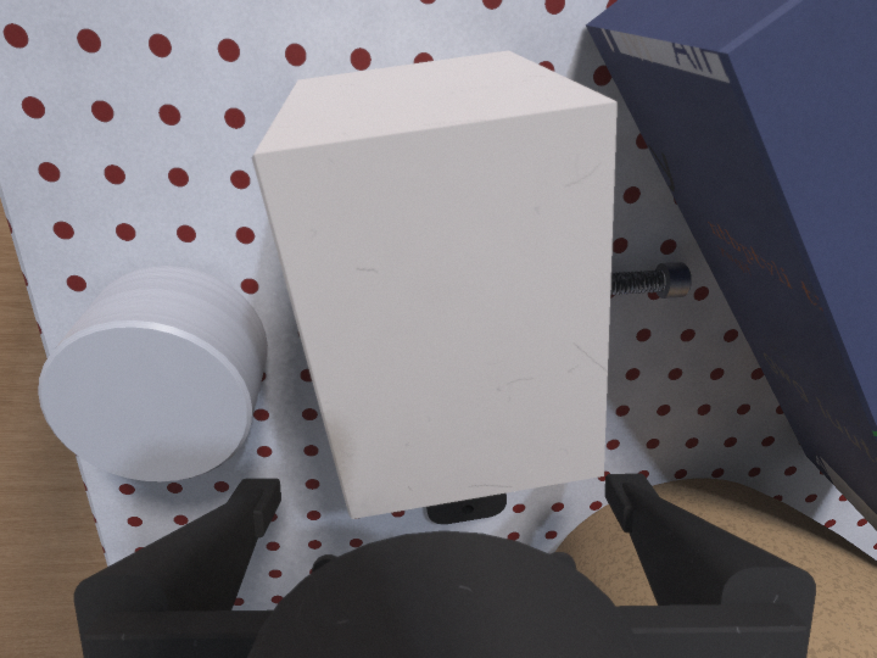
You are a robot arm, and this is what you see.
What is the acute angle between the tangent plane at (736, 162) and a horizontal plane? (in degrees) 90
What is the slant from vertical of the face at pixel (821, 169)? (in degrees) 90
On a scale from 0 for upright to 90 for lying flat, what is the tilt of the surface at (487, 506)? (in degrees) 90
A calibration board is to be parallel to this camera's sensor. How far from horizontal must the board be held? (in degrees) 31
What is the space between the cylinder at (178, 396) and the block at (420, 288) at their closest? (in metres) 0.022
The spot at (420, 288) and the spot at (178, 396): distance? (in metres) 0.073
